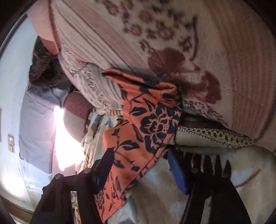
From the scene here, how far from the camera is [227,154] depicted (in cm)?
7.9

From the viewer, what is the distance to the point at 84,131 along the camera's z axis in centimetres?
46.2

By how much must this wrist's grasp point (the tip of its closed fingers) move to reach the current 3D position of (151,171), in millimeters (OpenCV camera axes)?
(16, 36, 13)

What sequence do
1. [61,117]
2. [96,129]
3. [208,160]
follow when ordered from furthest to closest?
[61,117]
[96,129]
[208,160]

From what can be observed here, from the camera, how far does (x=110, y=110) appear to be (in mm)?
292

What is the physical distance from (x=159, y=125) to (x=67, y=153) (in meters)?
0.554

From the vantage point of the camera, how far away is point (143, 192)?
13.4cm

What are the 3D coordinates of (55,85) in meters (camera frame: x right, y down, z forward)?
(-0.524, -0.225, 0.470)

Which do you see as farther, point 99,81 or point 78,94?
point 78,94

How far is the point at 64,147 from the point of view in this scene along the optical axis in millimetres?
452

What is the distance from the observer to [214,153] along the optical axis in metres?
0.091

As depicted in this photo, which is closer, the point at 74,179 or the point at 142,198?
the point at 74,179

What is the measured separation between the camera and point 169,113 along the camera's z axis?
12.3 cm

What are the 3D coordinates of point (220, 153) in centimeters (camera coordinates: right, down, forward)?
(8.6, 3.5, 8.6)

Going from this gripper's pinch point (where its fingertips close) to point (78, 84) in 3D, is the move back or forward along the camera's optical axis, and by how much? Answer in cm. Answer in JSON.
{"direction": "forward", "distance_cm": 19.7}

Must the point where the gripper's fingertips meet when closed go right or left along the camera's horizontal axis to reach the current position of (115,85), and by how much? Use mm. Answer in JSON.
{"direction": "left", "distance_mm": 45}

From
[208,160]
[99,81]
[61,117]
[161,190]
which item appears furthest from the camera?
[61,117]

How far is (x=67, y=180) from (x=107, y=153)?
0.181 ft

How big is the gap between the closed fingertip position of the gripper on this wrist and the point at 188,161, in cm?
6.0

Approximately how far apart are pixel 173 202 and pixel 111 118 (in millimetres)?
290

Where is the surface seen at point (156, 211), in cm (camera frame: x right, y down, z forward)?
(2.4, 12.6, 10.6)

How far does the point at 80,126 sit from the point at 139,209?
452mm

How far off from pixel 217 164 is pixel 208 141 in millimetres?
29

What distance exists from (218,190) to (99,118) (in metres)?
0.439

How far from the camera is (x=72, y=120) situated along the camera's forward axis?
1.468 ft

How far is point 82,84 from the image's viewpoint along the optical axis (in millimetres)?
295

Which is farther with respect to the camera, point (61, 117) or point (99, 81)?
point (61, 117)
